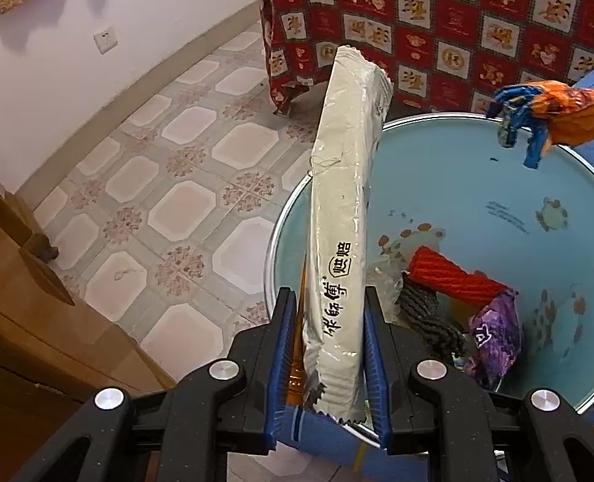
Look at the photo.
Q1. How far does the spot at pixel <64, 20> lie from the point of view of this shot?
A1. ~40.0 in.

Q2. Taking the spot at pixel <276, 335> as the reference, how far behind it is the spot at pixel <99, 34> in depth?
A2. ~42.1 in.

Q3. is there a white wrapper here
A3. Yep.

